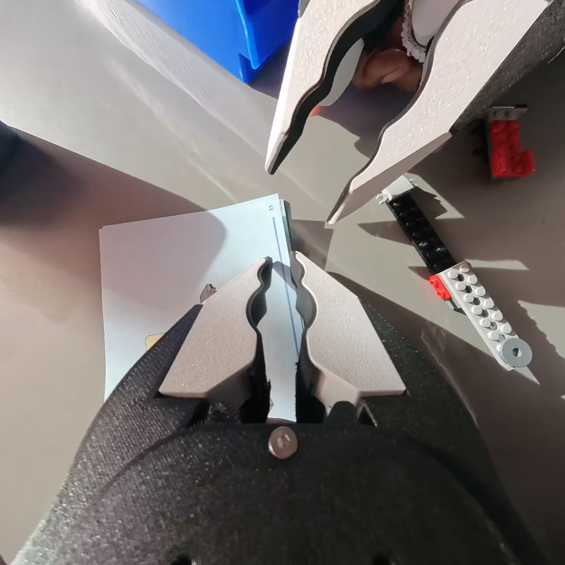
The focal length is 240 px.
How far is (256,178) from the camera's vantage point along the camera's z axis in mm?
169

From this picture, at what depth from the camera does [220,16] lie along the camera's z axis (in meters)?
0.138

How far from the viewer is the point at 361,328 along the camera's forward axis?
8.3 centimetres

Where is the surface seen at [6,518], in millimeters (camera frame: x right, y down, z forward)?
(-161, 137, 138)

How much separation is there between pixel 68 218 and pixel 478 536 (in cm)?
23.7

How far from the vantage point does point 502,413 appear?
0.144 metres

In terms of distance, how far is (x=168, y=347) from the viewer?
0.077 m

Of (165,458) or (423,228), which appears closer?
(165,458)

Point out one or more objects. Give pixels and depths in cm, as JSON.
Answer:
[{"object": "instruction booklet", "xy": [171, 260], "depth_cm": 16.0}, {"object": "table", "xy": [91, 137], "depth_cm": 17.4}]

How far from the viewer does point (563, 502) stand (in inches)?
5.39

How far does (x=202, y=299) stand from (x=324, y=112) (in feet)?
0.530

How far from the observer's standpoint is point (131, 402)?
6.2cm

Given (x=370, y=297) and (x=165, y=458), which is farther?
(x=370, y=297)

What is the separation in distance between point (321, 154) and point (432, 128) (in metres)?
0.084

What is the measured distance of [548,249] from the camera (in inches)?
6.24

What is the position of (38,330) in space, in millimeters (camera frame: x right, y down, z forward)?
(-158, 31, 154)

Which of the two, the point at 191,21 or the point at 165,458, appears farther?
the point at 191,21
